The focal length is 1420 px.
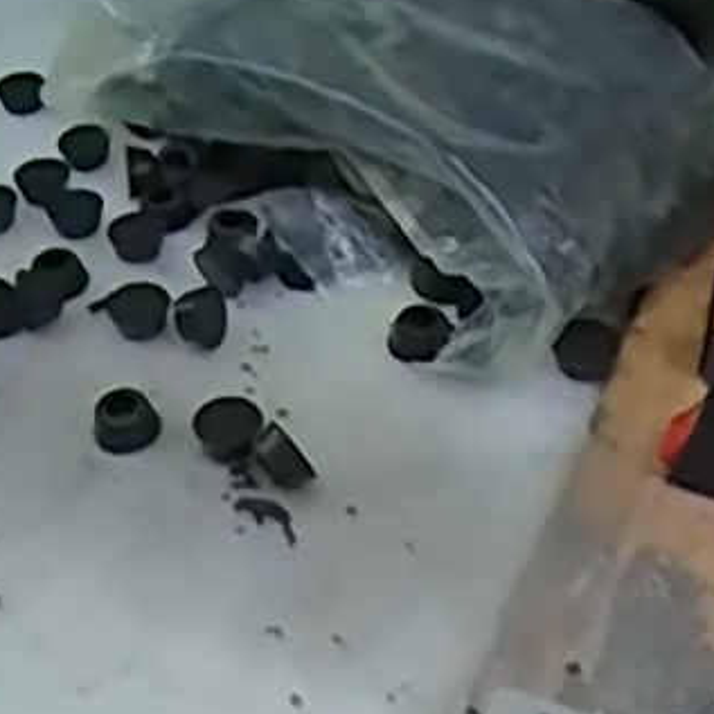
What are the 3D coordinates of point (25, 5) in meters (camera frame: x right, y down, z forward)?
(-0.184, -0.195, 0.762)

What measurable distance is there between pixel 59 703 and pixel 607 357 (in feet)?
0.769

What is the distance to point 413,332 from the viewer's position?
54.1 centimetres

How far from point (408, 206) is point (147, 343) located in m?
0.117

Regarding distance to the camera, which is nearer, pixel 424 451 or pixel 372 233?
pixel 424 451

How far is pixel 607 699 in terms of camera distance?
0.442 meters

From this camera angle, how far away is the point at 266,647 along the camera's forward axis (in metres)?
0.458

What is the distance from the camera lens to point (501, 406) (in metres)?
0.527

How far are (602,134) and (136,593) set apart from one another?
244 millimetres

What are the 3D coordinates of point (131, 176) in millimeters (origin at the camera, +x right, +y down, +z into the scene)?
(-99, -79, 613)

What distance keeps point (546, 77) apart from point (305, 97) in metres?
0.094

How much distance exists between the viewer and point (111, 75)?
2.042ft

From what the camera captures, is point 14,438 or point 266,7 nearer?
point 14,438

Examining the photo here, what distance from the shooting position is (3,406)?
53.7 centimetres

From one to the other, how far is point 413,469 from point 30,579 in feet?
0.452

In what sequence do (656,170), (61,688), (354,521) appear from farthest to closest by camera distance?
(656,170) → (354,521) → (61,688)

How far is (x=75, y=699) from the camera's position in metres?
0.443

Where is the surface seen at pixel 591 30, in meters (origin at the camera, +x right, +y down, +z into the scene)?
(0.096, -0.134, 0.581)

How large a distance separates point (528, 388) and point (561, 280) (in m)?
0.043

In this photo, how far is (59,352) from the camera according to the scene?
0.557 meters

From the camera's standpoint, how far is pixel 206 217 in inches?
23.54

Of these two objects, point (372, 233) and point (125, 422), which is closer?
point (125, 422)

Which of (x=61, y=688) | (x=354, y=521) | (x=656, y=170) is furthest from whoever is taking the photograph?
(x=656, y=170)
